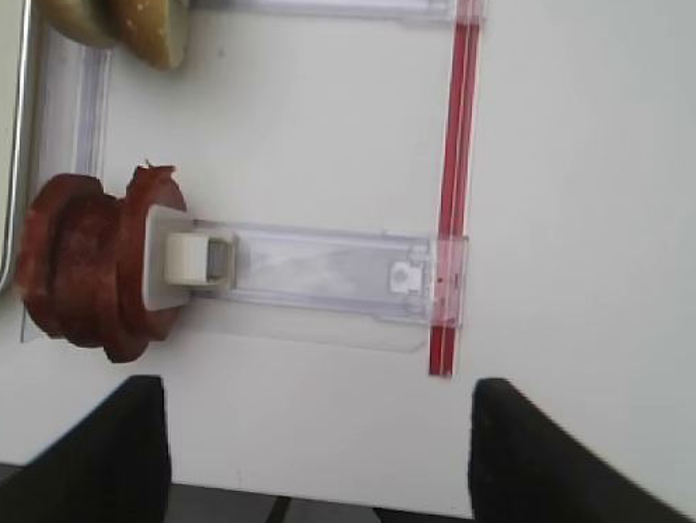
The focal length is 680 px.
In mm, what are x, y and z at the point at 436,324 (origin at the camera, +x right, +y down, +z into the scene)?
(37, 27, 293)

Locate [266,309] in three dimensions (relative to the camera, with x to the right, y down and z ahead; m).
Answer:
(-0.036, 0.021, 0.298)

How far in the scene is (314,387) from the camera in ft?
0.976

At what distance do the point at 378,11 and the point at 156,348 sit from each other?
0.579ft

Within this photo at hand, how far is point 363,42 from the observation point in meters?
0.296

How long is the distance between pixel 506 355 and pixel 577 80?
0.120 meters

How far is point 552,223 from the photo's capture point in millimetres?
293

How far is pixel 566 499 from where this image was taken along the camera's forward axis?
0.082m

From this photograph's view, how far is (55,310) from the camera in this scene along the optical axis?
24.8 cm

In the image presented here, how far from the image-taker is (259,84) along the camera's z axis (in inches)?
11.73

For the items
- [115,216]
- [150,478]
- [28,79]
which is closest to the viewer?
[150,478]

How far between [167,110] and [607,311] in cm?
20.8

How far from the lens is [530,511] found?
9.2cm

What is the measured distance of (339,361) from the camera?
0.297 meters

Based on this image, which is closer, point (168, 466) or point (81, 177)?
point (168, 466)

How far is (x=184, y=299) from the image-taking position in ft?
0.921

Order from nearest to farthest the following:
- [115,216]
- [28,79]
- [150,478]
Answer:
1. [150,478]
2. [115,216]
3. [28,79]

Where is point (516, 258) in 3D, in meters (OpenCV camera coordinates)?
(0.071, -0.001, 0.293)

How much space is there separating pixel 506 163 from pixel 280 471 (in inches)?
6.46

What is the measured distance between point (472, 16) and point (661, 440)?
194 mm

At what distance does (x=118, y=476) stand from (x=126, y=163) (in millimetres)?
230

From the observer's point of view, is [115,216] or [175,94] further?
[175,94]

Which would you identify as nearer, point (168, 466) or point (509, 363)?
point (168, 466)
